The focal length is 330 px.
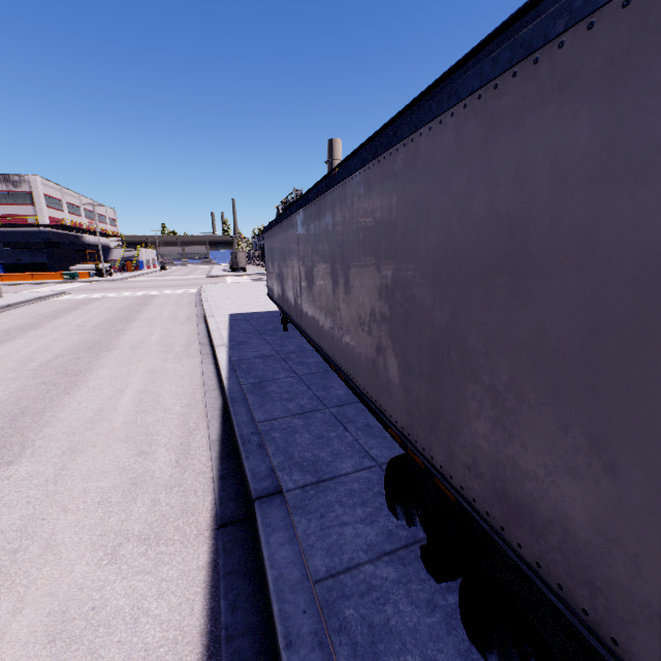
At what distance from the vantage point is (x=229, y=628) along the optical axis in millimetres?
2586

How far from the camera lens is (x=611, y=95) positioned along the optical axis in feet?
3.95

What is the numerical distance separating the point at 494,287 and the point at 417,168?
3.86 feet

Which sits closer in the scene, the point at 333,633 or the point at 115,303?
the point at 333,633

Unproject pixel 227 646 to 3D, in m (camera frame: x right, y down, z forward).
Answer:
(-0.77, 2.36, 2.47)

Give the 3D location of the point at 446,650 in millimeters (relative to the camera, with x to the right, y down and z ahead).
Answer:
(790, 2174, 2248)

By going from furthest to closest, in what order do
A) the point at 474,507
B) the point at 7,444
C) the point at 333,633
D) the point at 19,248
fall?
1. the point at 19,248
2. the point at 7,444
3. the point at 333,633
4. the point at 474,507

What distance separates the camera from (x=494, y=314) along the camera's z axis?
185 centimetres

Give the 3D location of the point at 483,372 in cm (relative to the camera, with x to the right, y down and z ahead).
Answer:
(91, 25, 196)

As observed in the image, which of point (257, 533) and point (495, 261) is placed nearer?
point (495, 261)

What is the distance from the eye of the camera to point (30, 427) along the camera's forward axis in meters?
5.93

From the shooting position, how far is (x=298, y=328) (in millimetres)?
7637

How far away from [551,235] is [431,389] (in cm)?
138

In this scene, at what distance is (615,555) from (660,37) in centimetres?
187

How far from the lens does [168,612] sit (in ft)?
9.11

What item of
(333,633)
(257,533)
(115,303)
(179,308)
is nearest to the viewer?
(333,633)

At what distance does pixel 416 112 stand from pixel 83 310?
895 inches

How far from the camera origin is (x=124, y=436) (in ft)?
18.2

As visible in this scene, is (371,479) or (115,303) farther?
(115,303)

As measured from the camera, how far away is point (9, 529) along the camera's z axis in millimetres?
3682

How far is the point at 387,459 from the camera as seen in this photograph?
434cm

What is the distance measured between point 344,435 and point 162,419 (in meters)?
3.50

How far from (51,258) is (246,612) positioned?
65957 millimetres
